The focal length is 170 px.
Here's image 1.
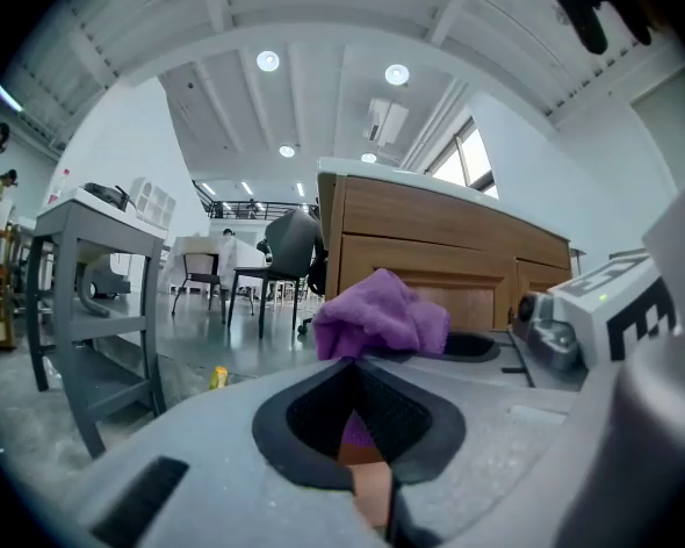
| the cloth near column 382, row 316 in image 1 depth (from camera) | 4 in. |
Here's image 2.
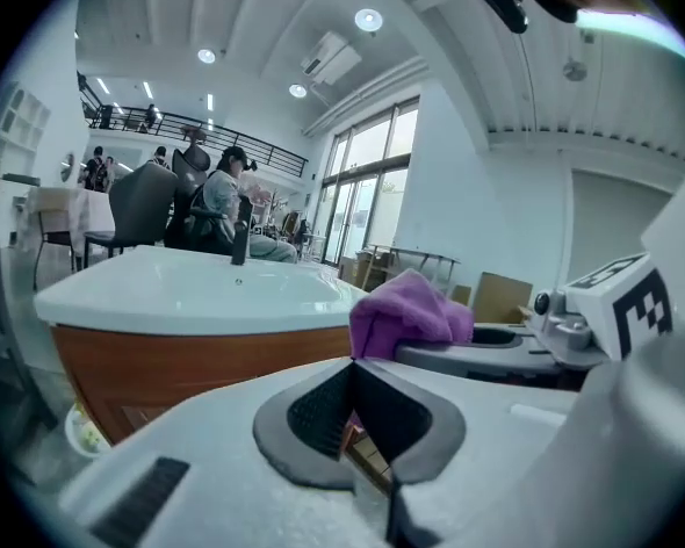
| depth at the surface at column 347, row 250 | 165 in. |
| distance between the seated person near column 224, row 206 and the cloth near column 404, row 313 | 48 in. |
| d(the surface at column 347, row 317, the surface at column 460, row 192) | 103 in. |
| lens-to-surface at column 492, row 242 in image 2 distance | 67 in. |
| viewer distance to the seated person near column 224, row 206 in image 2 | 37 in. |
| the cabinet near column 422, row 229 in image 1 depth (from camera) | 8 in. |
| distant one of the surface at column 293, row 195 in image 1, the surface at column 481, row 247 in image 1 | The surface at column 293, row 195 in image 1. |
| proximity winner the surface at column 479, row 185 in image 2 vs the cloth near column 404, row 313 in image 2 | The cloth near column 404, row 313 in image 2. |
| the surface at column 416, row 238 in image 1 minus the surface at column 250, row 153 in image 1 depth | -216 in. |
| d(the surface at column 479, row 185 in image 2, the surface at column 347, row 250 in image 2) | 118 in. |
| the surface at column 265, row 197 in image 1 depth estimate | 277 in. |
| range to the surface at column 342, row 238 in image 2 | 168 in. |
